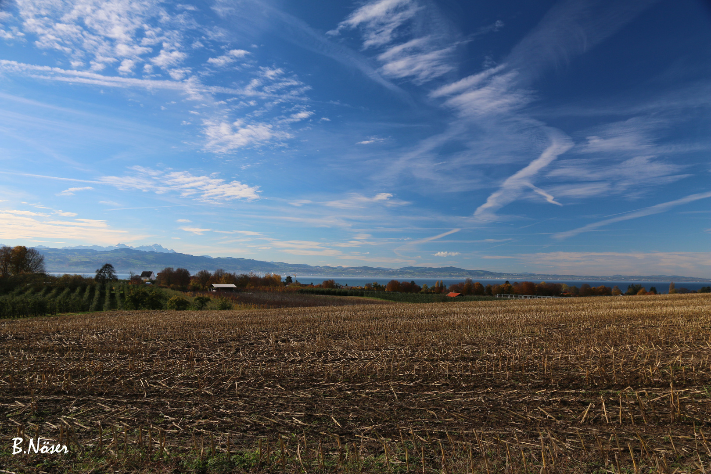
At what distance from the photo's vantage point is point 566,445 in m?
5.43

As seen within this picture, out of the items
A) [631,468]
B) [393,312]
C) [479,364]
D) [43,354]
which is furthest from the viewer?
[393,312]

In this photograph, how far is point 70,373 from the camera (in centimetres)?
983

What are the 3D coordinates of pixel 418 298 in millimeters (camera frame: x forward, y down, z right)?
(70188, 12575, 12933)

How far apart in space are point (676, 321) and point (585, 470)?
1975cm

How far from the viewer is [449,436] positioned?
5.46 metres

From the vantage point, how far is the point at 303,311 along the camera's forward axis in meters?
30.4

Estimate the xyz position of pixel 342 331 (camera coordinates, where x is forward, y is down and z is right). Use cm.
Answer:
(1741, 478, -63)

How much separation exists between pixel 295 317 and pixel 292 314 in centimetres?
253

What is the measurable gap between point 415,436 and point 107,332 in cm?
1813

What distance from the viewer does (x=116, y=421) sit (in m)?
6.73

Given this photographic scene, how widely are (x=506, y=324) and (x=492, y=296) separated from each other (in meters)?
62.3

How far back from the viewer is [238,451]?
5.53m

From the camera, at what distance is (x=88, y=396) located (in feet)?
26.7

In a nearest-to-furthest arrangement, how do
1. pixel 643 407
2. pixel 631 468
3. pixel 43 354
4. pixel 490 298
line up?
pixel 631 468 → pixel 643 407 → pixel 43 354 → pixel 490 298

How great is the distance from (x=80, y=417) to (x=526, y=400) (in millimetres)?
9307

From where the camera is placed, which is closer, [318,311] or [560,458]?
[560,458]

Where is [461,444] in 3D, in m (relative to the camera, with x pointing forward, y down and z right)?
(5.59, 3.37, 1.73)

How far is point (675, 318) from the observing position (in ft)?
65.8

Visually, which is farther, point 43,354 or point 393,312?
point 393,312

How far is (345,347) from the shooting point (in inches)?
505

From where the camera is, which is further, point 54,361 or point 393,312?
point 393,312

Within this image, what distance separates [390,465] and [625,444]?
150 inches
